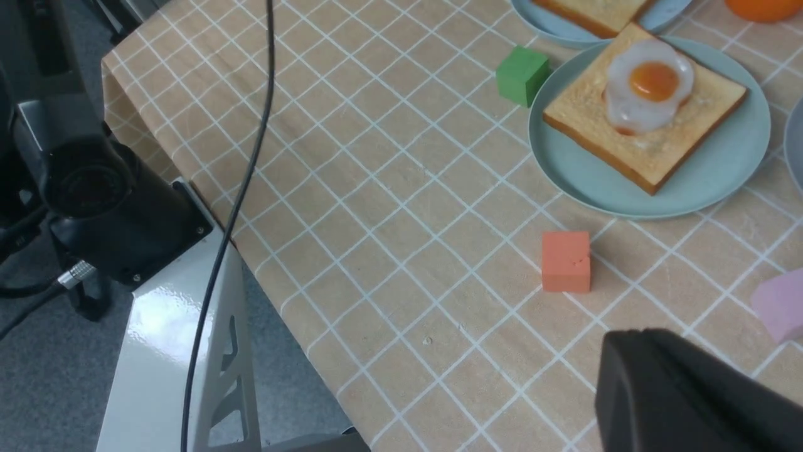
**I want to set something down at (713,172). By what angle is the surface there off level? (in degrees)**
about 10 deg

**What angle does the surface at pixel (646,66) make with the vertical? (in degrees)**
about 87 deg

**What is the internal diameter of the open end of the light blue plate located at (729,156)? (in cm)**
about 17.9 cm

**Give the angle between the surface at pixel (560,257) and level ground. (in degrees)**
about 1 deg

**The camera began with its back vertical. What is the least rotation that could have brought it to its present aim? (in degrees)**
about 57 deg

